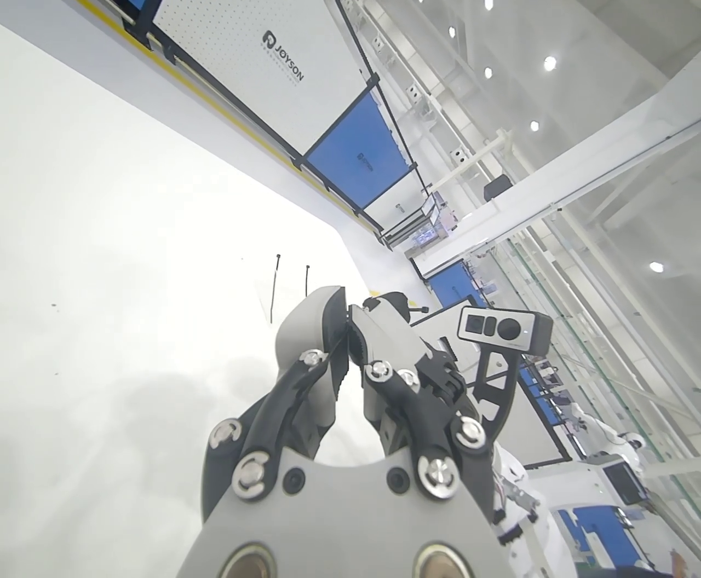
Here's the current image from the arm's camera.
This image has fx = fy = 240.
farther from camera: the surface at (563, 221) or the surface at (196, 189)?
the surface at (563, 221)
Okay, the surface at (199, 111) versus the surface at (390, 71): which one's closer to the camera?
the surface at (199, 111)
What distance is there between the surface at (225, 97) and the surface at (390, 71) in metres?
approximately 3.53 meters
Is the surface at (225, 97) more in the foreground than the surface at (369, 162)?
yes
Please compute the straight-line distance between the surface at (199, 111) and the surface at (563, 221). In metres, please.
approximately 4.36 meters
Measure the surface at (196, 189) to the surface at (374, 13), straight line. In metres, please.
approximately 5.76 meters
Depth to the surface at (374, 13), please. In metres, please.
approximately 3.99 meters
